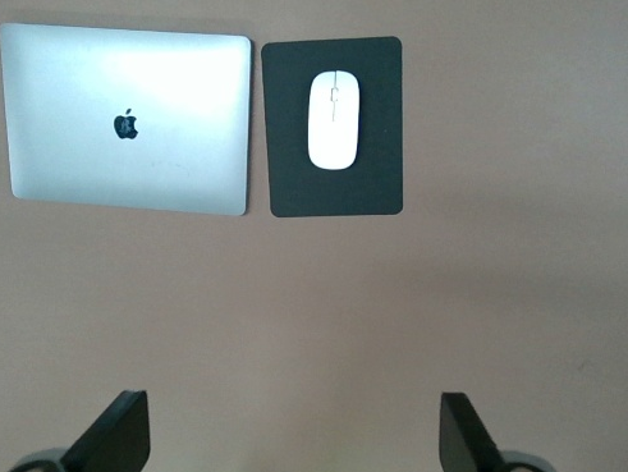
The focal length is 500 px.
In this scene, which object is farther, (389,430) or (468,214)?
(389,430)

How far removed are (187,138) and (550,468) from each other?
0.66 metres

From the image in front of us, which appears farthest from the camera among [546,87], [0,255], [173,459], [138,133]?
[173,459]

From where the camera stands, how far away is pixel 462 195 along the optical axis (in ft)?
1.98

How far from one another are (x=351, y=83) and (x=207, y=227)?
0.827ft

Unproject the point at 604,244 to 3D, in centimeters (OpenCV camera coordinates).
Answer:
(36.0, 1.1, 60.2)

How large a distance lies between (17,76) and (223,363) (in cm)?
44.9

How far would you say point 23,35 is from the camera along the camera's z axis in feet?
1.97

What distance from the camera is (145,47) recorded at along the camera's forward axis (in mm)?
588

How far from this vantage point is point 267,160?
61.2 cm

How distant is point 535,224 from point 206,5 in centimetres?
47.4

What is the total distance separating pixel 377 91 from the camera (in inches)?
22.90

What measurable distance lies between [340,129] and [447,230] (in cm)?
18.2

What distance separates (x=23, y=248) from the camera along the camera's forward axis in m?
0.67

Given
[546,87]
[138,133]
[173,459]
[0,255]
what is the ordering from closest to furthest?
[546,87]
[138,133]
[0,255]
[173,459]

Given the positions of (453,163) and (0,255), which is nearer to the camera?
(453,163)

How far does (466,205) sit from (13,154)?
1.889 feet

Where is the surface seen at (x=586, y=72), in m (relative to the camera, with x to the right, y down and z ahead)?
(0.314, -0.189, 0.558)

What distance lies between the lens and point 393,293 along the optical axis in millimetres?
639

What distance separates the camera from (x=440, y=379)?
0.66 m

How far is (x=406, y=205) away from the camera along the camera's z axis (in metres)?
0.61

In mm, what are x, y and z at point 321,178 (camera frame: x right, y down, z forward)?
(10, -71, 611)

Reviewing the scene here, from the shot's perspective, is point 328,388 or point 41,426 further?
point 41,426
